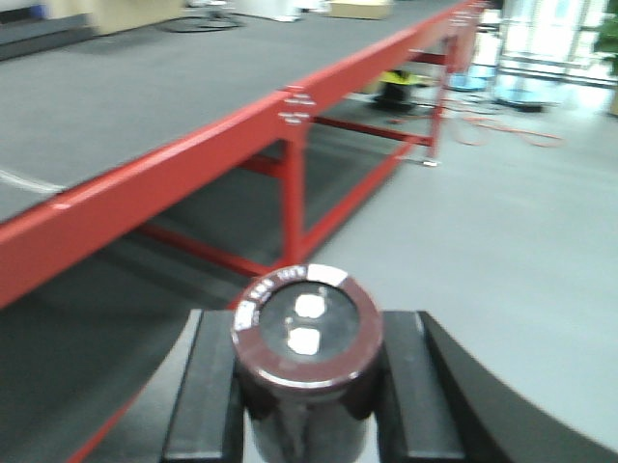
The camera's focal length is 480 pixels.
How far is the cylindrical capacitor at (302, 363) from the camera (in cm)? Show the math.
Actual size: about 2.8 cm
Edge pixels: (238, 363), (376, 363)
Apparent size = 376 - 238 = 138 px
Depth = focal length * actual size / apparent size = 480 * 2.8 / 138 = 9.7 cm
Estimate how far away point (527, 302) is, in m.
1.62
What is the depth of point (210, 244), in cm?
195.0
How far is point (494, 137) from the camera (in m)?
2.73
